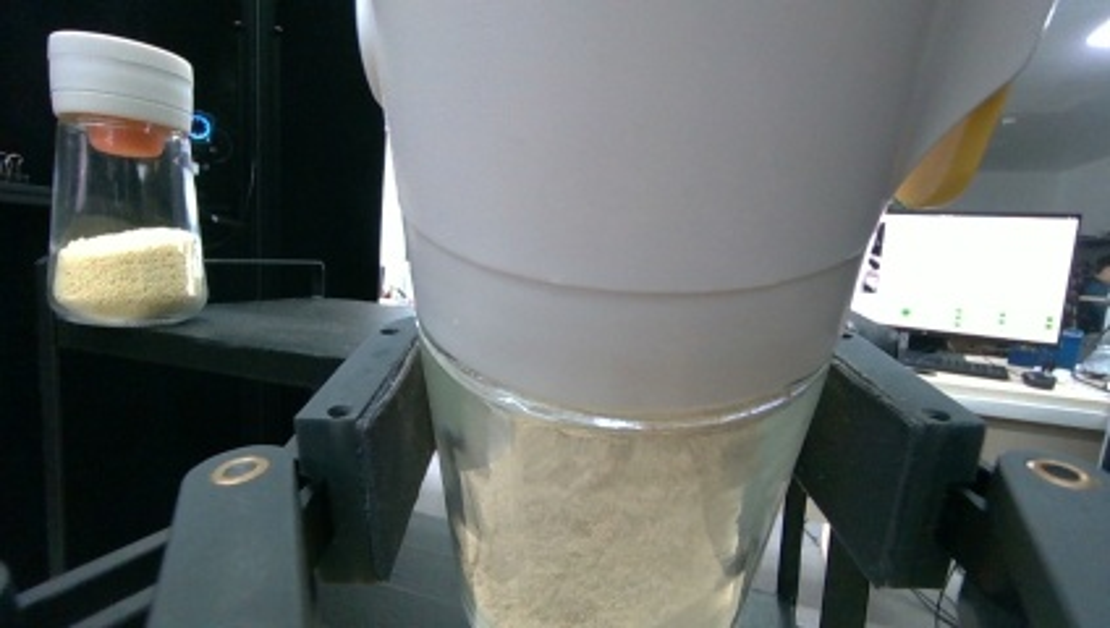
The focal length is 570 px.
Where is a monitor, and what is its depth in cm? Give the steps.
Position in the image: (964, 273)
Edge pixels: (958, 334), (970, 216)
Size in the image = √((970 − 958)² + (334 − 216)²) = 119 px
Actual size ≈ 31.5 cm
Depth = focal length × actual size / size in the image = 570 × 31.5 / 119 = 150.9 cm
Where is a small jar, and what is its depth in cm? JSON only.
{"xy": [145, 90], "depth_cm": 27.5}
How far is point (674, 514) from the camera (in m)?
0.07
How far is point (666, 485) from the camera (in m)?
0.07
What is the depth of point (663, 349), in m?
0.06
